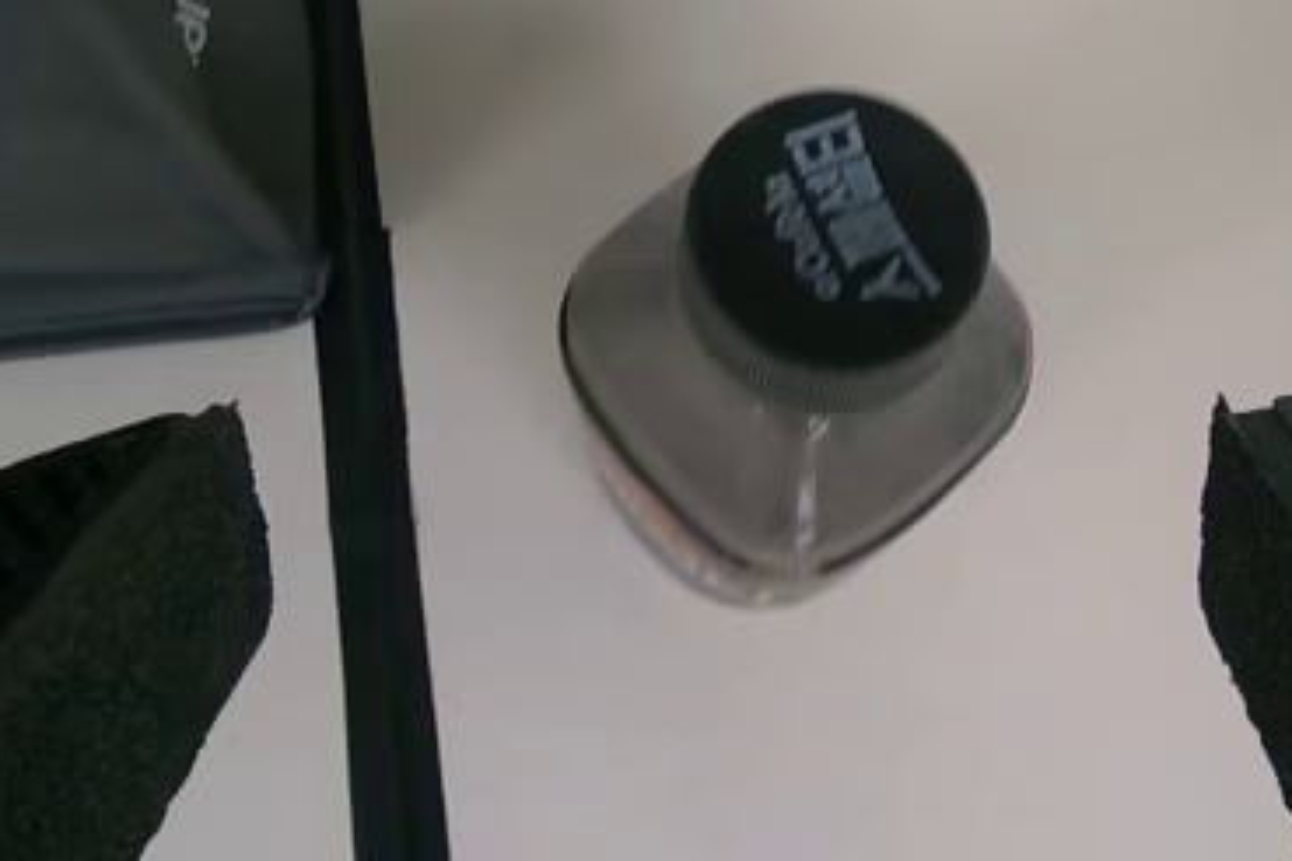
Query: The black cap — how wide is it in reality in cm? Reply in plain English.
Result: A grasp on the black cap requires a jaw opening of about 3.9 cm.
